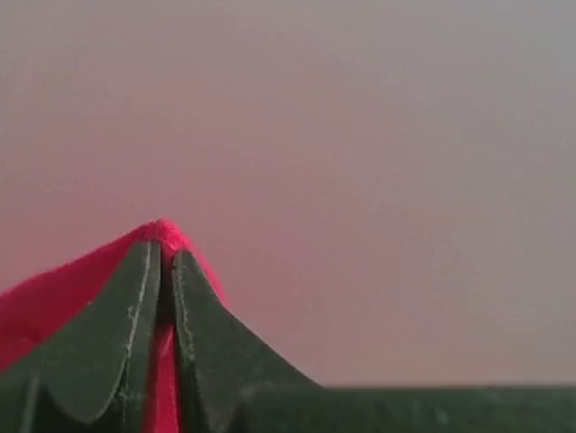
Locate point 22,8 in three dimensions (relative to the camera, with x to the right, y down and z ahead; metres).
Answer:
(-0.179, -0.142, 0.446)

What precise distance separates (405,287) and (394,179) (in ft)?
0.49

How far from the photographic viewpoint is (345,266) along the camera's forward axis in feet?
2.29

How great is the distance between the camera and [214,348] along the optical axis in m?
0.09

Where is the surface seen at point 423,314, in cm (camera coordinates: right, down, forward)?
(13.9, 10.2, 77.6)

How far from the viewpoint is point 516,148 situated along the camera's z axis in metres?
0.65

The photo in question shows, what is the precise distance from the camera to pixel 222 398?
2.87 inches

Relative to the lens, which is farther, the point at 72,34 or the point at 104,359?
the point at 72,34

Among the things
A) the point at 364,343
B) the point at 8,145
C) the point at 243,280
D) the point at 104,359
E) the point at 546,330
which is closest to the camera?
the point at 104,359

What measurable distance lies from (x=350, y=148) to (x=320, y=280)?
0.16 metres

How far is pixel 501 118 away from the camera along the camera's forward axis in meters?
0.62

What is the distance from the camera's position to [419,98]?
0.58 metres

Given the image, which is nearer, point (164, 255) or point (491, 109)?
point (164, 255)

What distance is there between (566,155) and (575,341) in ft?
0.98

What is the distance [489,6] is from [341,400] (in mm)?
550

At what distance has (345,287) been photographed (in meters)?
0.72

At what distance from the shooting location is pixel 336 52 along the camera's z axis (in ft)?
1.75

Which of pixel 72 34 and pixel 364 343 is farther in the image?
pixel 364 343

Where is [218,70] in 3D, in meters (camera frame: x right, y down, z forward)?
(-0.052, -0.109, 0.518)

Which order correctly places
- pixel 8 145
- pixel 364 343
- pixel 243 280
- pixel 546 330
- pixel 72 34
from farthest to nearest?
pixel 546 330
pixel 364 343
pixel 243 280
pixel 8 145
pixel 72 34

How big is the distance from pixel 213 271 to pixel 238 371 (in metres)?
0.58

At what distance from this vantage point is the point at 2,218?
558 mm

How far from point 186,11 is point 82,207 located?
19.3 cm
